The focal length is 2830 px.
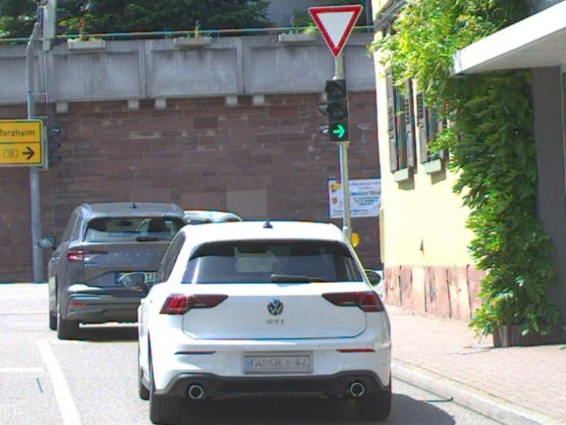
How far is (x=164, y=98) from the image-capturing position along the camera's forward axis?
63.9 m

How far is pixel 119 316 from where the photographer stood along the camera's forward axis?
33087mm

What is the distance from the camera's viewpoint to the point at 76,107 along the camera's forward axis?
63545 mm

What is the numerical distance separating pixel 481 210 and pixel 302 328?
1317 cm

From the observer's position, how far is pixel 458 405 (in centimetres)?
2194

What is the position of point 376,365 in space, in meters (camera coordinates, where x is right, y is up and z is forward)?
(0.65, -1.06, 19.64)

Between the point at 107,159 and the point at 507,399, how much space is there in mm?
43188

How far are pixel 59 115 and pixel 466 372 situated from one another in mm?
39866

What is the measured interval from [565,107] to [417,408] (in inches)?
273

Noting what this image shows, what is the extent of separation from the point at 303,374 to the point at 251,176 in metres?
44.9

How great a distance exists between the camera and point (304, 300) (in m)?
19.7

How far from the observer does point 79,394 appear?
23.7 m

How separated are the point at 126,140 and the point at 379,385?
146ft

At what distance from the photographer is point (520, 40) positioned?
24.3m

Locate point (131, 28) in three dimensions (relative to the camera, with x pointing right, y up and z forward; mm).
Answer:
(-3696, 4470, 69590)

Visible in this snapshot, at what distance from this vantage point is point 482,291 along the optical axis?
32.8m

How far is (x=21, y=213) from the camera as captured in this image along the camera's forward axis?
6360cm

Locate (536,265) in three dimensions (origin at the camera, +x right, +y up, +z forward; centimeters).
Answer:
(238, -49, 2645)
